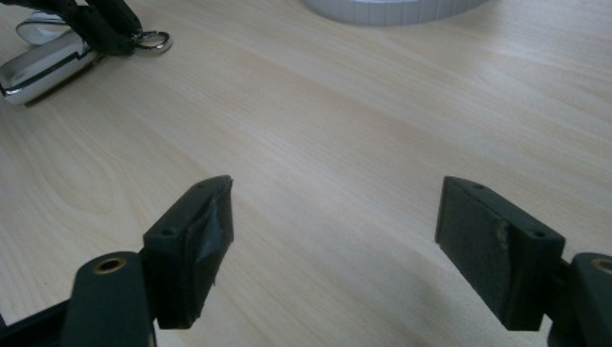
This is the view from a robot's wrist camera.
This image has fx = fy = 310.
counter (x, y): (x=347, y=109)
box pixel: box not visible
